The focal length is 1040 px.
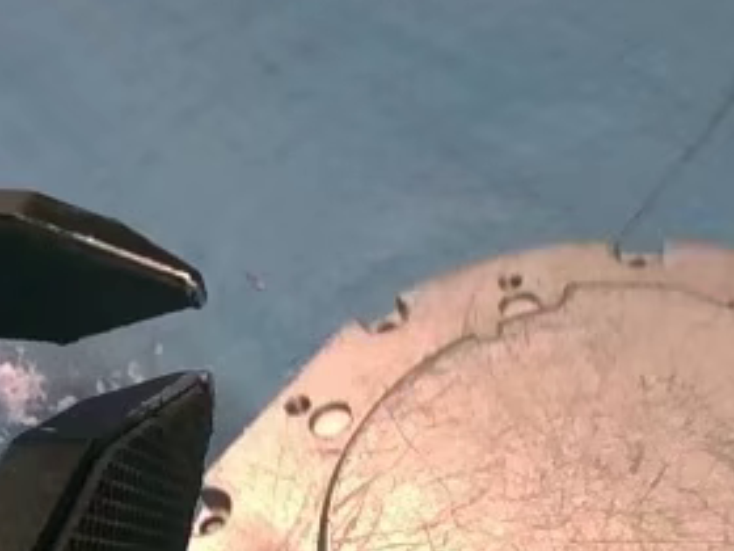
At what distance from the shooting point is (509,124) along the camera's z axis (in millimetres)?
233

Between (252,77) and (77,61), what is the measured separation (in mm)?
62

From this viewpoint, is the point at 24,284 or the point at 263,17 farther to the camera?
the point at 263,17

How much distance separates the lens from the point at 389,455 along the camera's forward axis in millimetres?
106

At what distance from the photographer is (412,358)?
0.118m

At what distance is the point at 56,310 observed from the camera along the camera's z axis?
0.183 meters

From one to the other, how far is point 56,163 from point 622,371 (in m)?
0.193

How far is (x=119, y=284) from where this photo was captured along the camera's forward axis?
176 mm

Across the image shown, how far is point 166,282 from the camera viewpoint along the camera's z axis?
173mm

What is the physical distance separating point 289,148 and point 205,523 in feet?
0.470

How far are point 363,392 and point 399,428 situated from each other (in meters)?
0.012

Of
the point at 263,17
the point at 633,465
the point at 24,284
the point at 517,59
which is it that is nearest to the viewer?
the point at 633,465

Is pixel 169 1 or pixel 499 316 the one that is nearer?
pixel 499 316

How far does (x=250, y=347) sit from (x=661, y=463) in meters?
0.112

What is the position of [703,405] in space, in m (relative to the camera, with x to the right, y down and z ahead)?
(0.034, 0.013, 0.101)

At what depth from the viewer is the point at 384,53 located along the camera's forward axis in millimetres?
269

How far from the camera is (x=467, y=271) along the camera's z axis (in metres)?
0.128

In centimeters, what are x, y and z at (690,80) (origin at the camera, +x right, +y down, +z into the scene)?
(7.3, -4.4, 23.0)

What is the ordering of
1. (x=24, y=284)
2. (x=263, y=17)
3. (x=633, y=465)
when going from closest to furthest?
1. (x=633, y=465)
2. (x=24, y=284)
3. (x=263, y=17)

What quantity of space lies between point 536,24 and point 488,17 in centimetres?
1.4

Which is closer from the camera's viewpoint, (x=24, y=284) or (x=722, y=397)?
(x=722, y=397)

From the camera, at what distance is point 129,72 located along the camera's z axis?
11.55 inches

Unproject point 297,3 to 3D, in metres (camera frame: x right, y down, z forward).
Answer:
(-0.020, -0.078, 0.302)
